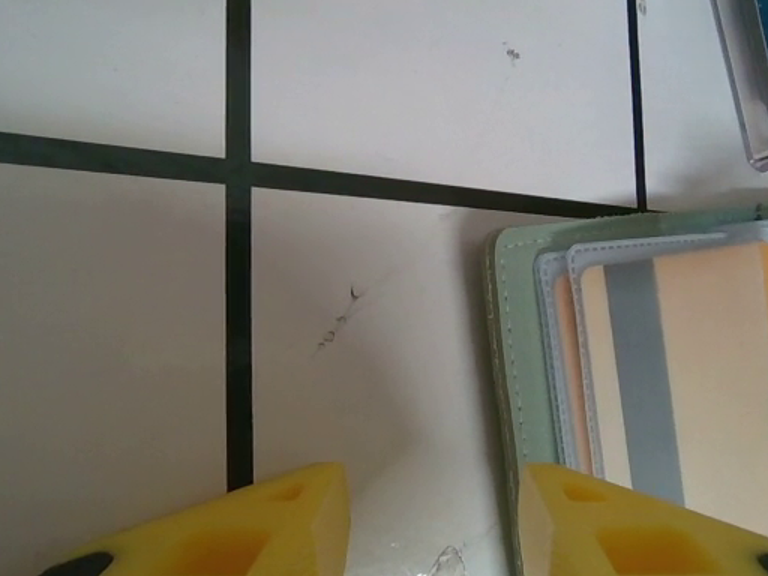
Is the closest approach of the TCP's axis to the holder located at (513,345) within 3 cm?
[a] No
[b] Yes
b
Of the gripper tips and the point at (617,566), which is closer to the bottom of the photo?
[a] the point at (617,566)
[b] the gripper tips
a
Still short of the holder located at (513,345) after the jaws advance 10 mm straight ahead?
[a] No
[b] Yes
b
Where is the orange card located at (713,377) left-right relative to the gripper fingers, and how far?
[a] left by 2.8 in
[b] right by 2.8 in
b
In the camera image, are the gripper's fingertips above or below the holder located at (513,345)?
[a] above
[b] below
b
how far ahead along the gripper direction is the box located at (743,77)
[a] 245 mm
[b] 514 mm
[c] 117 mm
c
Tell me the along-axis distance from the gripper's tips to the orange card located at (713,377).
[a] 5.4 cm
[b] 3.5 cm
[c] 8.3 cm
a
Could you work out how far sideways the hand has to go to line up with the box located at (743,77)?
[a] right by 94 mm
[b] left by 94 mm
a
